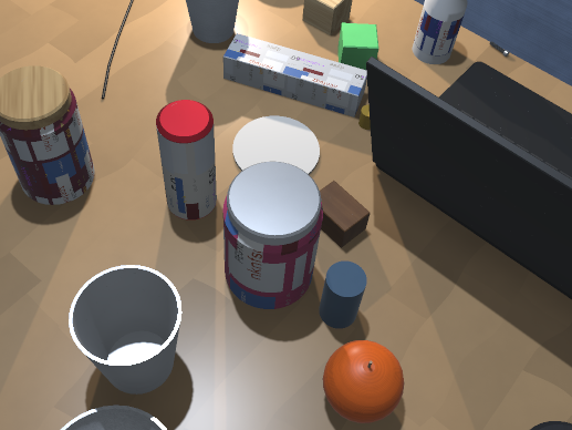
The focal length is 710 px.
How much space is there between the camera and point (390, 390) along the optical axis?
594 millimetres

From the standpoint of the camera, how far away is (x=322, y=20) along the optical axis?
2.982ft

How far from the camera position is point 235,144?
0.803 m

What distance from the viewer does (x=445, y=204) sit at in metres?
0.749

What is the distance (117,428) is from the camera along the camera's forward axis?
1.998 ft

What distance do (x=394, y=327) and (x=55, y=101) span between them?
15.21 inches

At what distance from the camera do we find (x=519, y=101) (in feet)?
2.811

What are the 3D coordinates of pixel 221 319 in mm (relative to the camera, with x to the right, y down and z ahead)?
(-62, 101, 685)

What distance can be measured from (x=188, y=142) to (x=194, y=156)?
0.022 meters

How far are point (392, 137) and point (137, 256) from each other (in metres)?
0.283

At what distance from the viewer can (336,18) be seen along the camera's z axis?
906mm

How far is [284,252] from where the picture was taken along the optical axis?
601 millimetres

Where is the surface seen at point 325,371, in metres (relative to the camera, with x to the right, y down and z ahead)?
(0.035, 0.137, 0.617)
